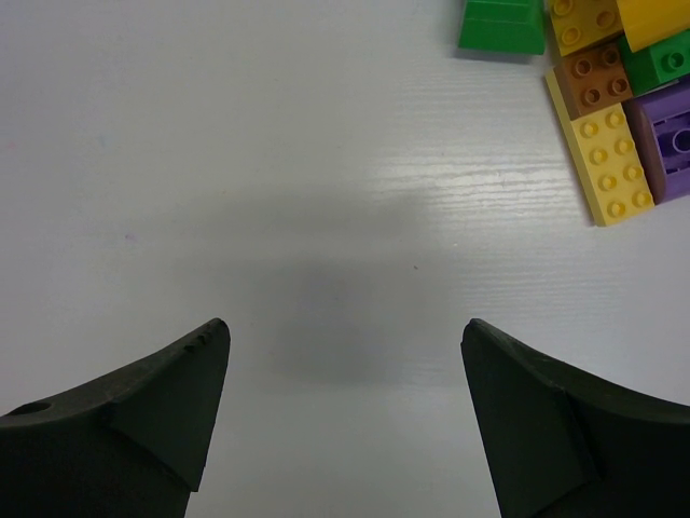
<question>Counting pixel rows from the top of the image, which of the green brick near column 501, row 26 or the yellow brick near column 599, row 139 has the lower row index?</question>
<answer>the green brick</answer>
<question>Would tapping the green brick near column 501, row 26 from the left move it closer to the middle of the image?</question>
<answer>no</answer>
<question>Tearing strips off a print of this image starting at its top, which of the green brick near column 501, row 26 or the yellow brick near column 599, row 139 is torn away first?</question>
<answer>the green brick</answer>
